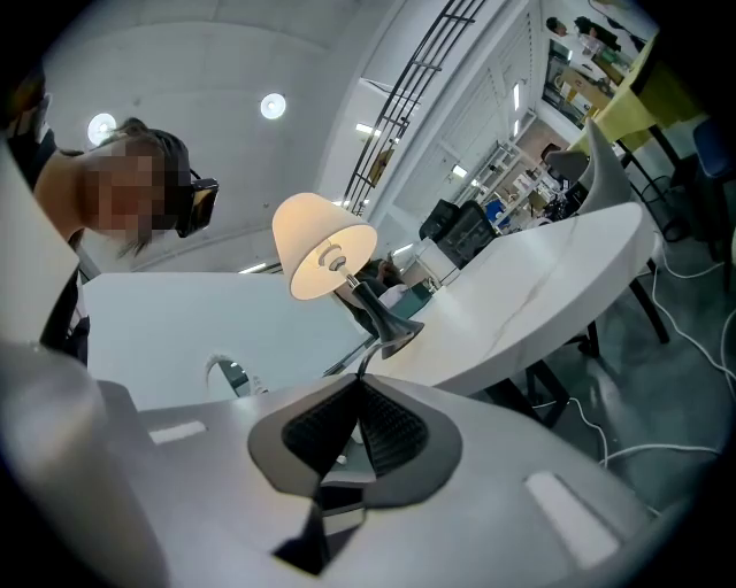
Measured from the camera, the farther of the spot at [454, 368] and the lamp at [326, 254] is the lamp at [326, 254].
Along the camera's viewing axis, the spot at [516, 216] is 2.08 metres out.
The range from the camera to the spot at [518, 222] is 2.09 metres.
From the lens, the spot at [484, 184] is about 2.34 metres away.
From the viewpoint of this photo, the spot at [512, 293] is 0.11 metres away.
